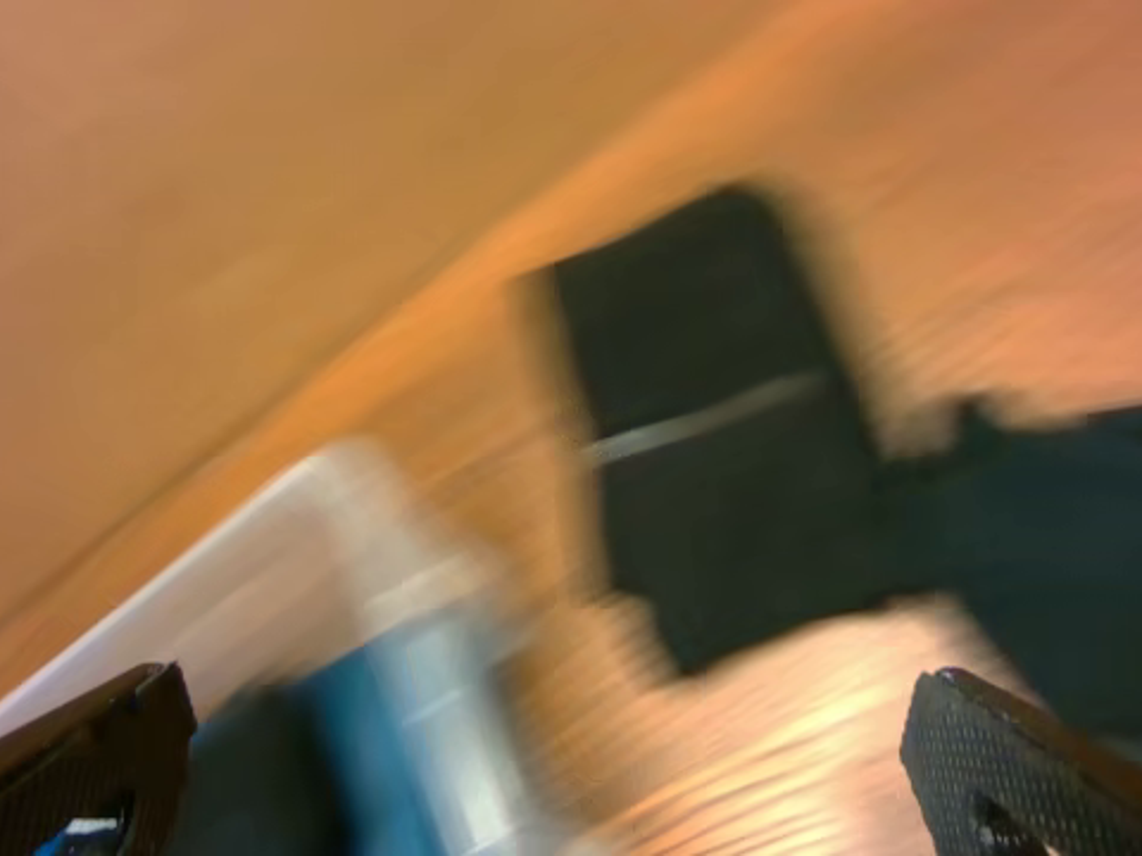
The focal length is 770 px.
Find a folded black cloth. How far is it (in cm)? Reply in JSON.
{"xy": [722, 417], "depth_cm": 37.2}
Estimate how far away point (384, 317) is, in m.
0.573
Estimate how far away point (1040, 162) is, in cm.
38.7
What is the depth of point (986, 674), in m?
0.317
